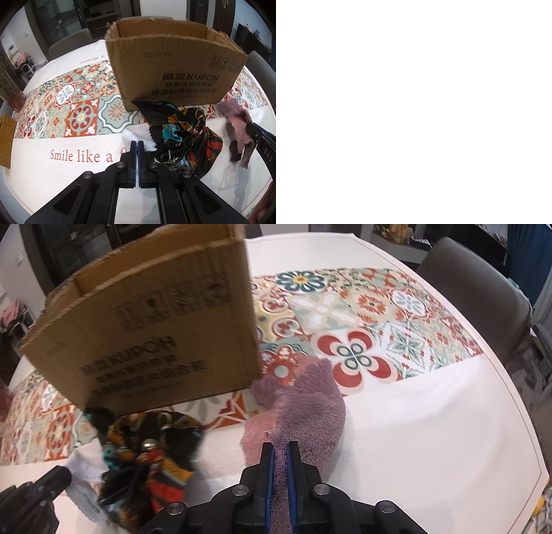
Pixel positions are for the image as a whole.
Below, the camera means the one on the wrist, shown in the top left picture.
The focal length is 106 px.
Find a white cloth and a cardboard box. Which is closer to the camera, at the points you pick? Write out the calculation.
White cloth: at (138, 136), depth ~ 16.2 cm
Cardboard box: at (172, 72), depth ~ 13.3 cm
Comparison: 13.3 < 16.2
Closer to the camera: cardboard box
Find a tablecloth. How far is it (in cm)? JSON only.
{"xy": [68, 163], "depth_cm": 18.0}
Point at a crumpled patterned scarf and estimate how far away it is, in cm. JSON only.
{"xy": [182, 137], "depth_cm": 14.9}
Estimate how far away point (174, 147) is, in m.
0.14
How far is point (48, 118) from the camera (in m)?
0.25
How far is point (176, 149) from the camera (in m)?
0.14
